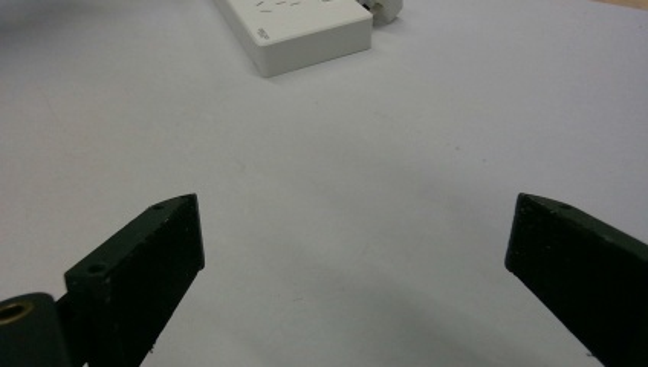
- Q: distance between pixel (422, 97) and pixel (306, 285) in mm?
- 141 millimeters
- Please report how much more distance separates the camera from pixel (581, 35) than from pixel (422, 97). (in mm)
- 42 millimeters
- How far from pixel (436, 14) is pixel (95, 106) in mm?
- 269 millimeters
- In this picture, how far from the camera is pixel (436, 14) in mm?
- 279 millimeters
